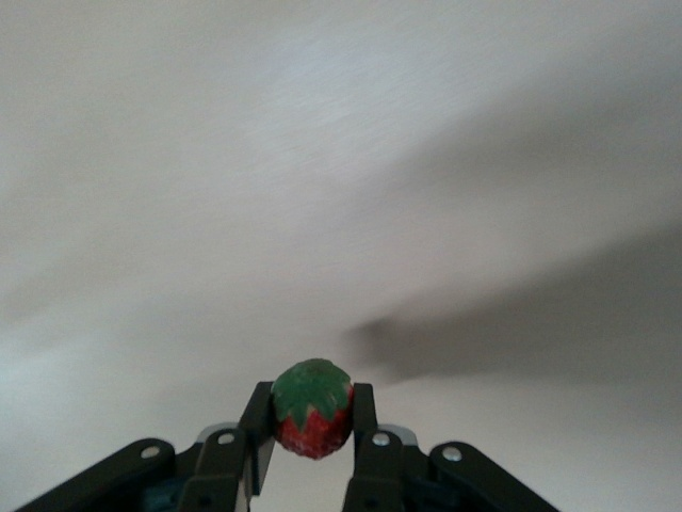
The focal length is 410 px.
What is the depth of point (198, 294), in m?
0.232
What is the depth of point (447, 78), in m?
0.161
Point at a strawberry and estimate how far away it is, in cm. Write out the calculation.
Location: (313, 392)
Opposite edges: (312, 358), (312, 458)
Size in pixels = 458 - 358 = 100 px
Physical size ≈ 3.3 cm
Depth = focal length · physical size / size in pixels = 410 · 3.3 / 100 = 13.5 cm
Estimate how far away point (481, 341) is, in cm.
18.6
